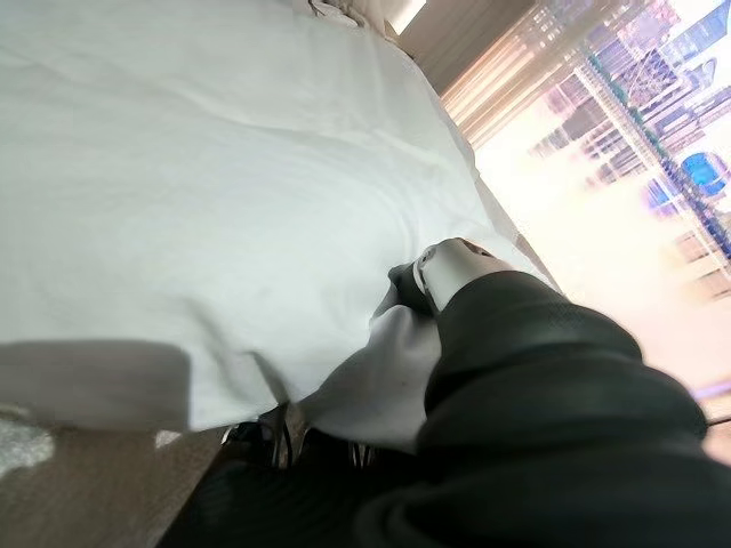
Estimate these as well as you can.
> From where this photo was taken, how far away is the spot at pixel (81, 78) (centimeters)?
I'd estimate 34.7 centimeters.
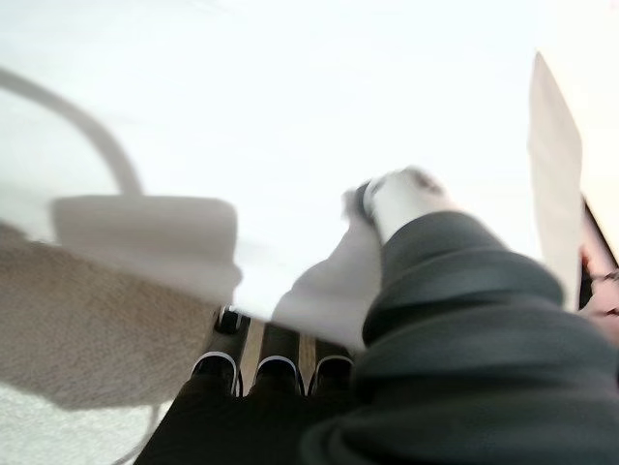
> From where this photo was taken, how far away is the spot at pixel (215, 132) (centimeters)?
I'd estimate 17.5 centimeters.
